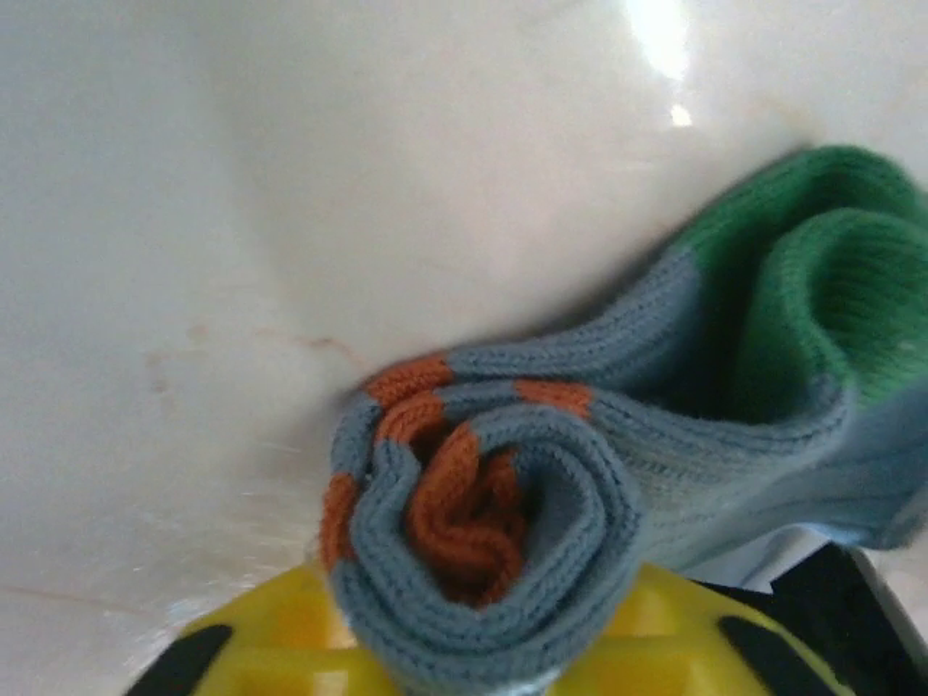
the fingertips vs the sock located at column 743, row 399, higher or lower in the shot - Lower
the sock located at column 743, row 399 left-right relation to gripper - Right
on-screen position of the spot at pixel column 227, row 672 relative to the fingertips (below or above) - Below
